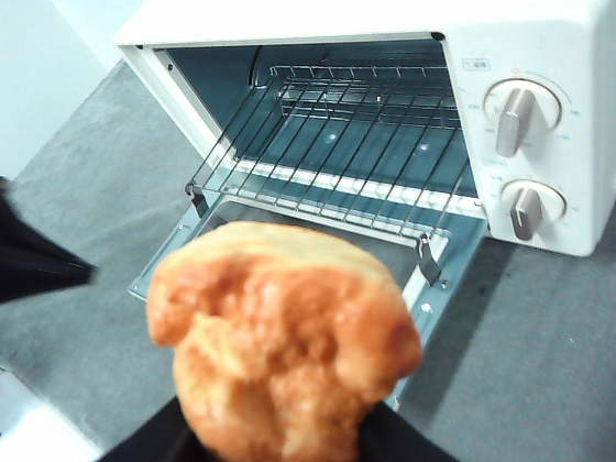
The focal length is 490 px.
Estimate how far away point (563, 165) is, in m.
0.267
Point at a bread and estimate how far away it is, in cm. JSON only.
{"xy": [287, 322], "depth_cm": 7.8}
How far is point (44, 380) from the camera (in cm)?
53.3
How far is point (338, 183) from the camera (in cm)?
44.6
